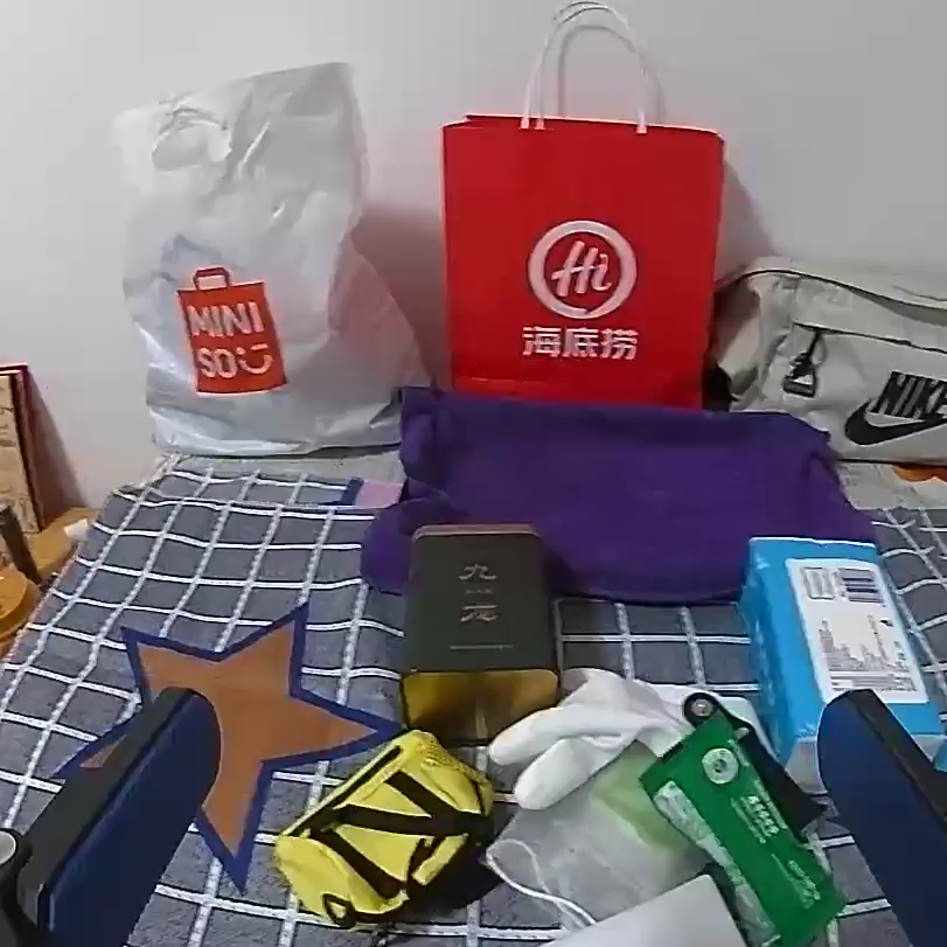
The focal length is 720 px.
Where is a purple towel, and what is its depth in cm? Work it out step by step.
Position in the image: (646, 503)
Edge pixels: (403, 489), (855, 509)
Size in the image = sqrt((855 - 403)**2 + (509 - 489)**2) = 452 px
True size ~ 34.2 cm
Distance = focal length * true size / size in the image = 720 * 34.2 / 452 = 54.5 cm
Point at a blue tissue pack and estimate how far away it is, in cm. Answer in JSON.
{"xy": [827, 629], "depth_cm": 36.9}
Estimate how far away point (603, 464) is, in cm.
60.4
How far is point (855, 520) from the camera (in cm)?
49.6
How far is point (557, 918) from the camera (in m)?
0.288
